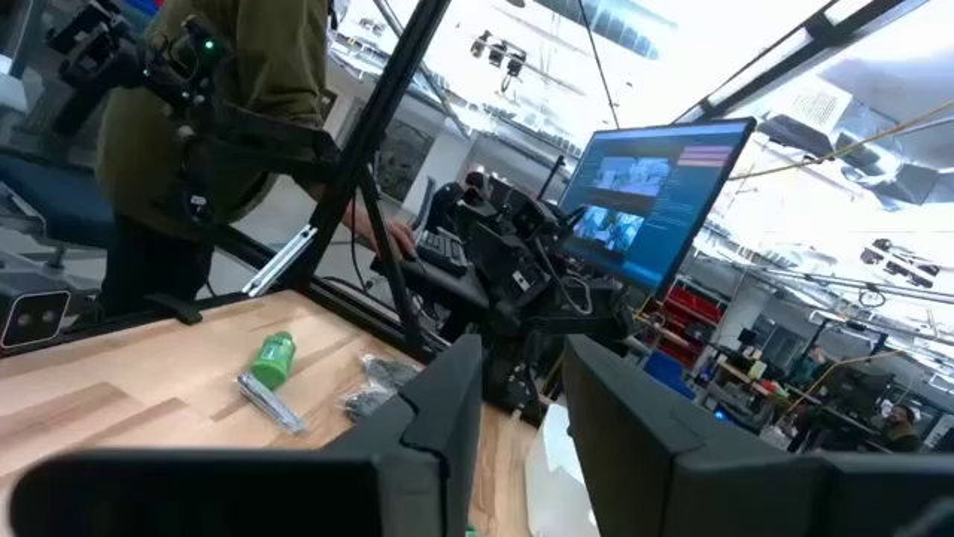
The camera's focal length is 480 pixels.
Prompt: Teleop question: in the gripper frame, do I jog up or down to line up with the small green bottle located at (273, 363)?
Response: down

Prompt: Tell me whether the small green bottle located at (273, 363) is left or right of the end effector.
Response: left

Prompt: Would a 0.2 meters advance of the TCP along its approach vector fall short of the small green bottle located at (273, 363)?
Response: yes

